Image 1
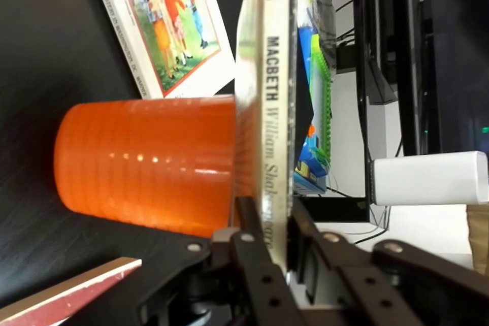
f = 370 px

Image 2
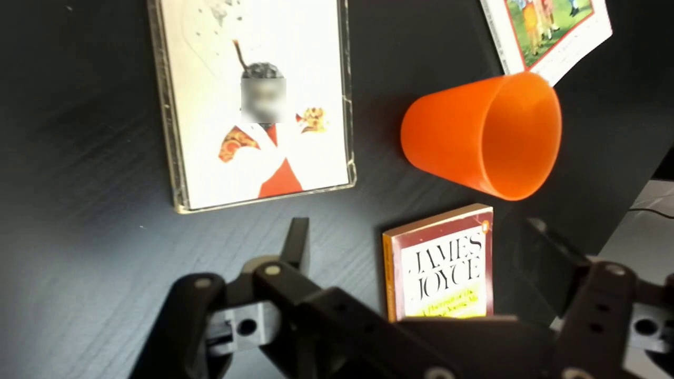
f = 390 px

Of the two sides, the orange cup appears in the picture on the right.
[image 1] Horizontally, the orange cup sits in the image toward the left.
